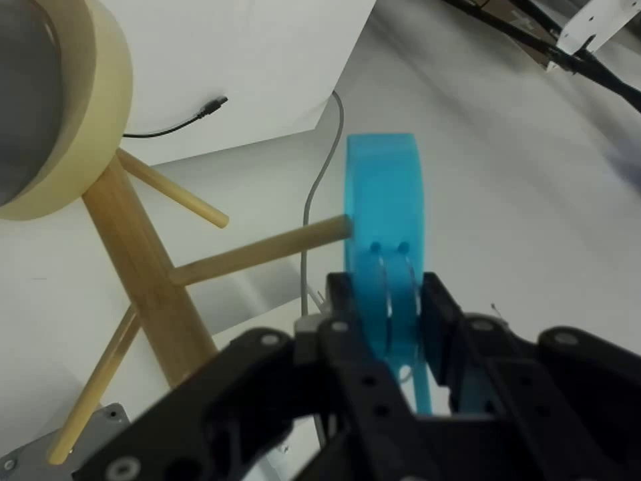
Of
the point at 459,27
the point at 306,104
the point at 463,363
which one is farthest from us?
the point at 459,27

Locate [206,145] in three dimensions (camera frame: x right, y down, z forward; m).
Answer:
(-0.156, -0.131, 0.663)

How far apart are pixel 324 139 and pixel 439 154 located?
0.25 metres

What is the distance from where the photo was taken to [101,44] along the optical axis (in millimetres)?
200

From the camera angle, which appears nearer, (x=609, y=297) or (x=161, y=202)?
(x=161, y=202)

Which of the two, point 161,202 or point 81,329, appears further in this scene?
point 161,202

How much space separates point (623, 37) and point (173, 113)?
176.8 cm

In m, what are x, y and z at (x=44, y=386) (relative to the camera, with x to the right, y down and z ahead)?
(-0.281, 0.149, 0.483)

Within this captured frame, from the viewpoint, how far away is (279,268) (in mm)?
673

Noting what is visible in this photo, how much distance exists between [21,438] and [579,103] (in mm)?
1407

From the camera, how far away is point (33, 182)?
0.20 m

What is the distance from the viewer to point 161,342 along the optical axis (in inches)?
7.83

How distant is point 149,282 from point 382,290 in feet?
0.34

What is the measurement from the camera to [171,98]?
55.1 cm

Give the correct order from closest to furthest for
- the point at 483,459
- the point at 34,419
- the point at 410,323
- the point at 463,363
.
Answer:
the point at 483,459 → the point at 463,363 → the point at 410,323 → the point at 34,419

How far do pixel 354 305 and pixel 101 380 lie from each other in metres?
0.15

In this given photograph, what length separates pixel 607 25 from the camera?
1196 mm

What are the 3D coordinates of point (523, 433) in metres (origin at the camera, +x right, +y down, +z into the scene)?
(0.034, 0.033, 0.085)

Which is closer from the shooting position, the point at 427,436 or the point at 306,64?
the point at 427,436

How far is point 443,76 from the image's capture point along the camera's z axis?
1.16m

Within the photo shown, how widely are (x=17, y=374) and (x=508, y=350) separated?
20.29 inches

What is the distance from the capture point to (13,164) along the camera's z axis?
178 millimetres

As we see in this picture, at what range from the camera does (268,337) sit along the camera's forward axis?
119 mm
